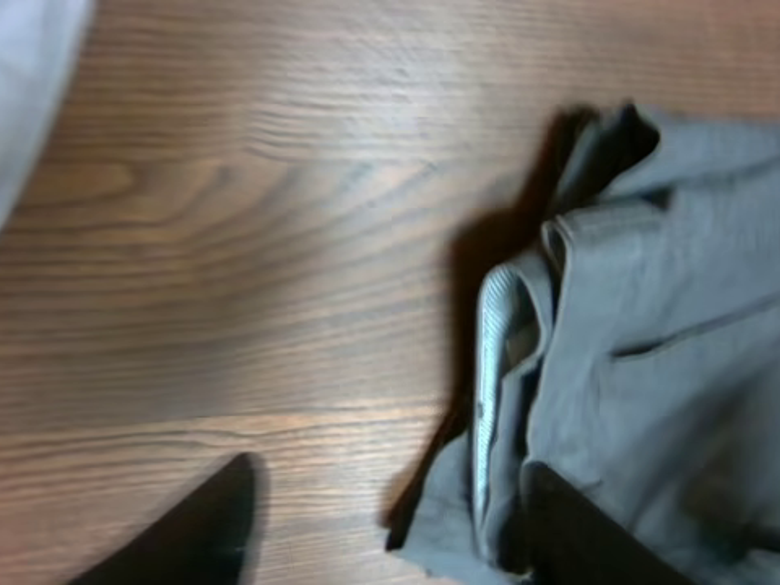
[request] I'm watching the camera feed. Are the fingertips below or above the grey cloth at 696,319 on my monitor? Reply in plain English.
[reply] The fingertips appear below the grey cloth at 696,319 in the picture.
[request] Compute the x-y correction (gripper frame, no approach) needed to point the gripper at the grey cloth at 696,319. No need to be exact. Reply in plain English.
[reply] It's 17 cm right and 7 cm down.
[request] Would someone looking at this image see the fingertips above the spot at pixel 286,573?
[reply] Yes.
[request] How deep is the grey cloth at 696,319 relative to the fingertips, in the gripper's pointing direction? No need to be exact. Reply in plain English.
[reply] Estimated 19 cm.
